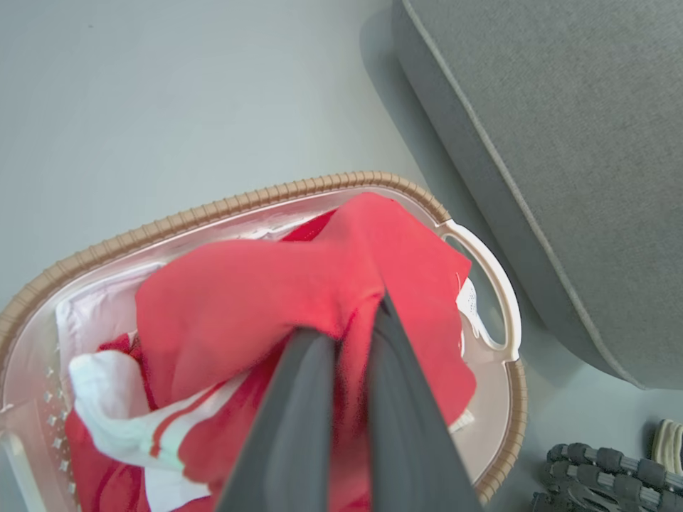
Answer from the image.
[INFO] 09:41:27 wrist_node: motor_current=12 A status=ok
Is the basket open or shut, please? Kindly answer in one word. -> Open
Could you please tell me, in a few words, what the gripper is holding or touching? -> A red cloth
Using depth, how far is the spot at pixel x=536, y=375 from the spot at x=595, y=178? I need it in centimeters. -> 28.9
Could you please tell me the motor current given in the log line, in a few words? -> 12 A
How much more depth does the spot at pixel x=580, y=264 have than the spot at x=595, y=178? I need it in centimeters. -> 4.4
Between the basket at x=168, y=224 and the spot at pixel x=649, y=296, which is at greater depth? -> spot at pixel x=649, y=296
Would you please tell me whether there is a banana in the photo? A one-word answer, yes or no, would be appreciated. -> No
